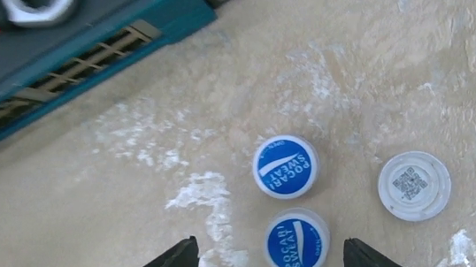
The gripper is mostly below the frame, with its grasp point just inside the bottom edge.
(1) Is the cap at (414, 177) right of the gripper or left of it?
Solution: right
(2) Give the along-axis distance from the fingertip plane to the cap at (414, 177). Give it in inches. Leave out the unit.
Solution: 1.5
